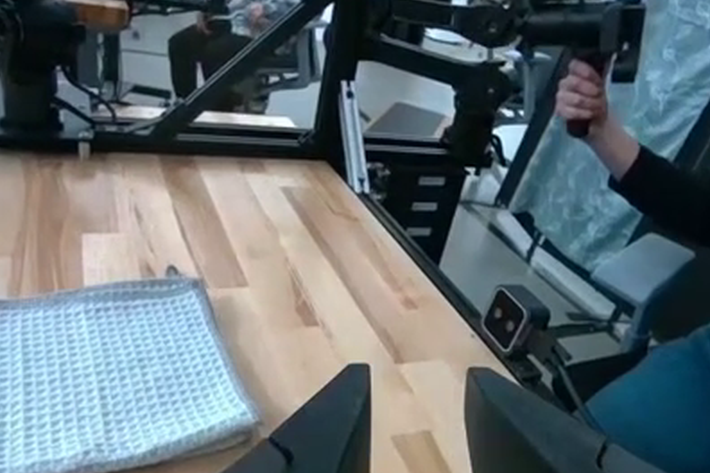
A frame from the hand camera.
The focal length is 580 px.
Lateral offset, tool tip to the cloth at pixel (65, 386)?
=> Left by 20.7 cm
Give the along-axis distance from the fingertip plane to the cloth at pixel (65, 386).
=> 23.3 cm
